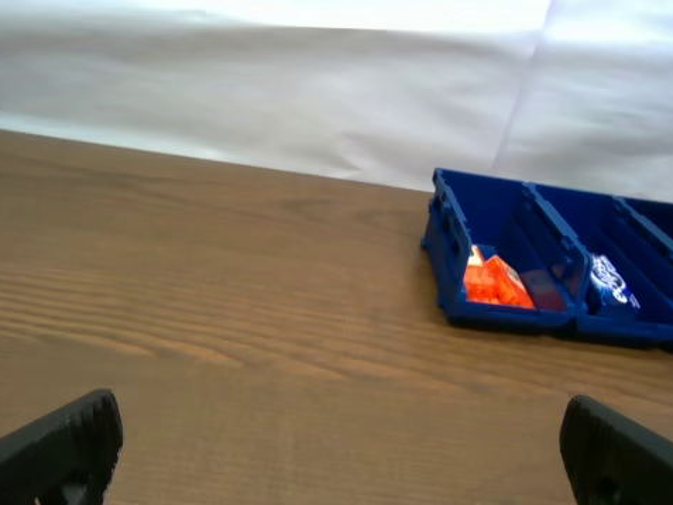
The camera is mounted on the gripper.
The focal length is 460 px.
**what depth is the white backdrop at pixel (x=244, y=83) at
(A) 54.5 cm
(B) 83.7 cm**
(A) 54.5 cm

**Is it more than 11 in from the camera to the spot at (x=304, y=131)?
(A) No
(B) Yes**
(B) Yes

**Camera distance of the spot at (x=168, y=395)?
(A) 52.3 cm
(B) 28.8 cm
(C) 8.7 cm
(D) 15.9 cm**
(B) 28.8 cm

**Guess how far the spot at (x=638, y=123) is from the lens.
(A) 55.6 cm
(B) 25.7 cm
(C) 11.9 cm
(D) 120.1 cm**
(A) 55.6 cm

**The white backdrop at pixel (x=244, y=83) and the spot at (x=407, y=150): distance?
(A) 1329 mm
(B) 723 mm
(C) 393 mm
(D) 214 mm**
(D) 214 mm

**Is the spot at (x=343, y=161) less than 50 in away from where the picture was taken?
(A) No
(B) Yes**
(B) Yes

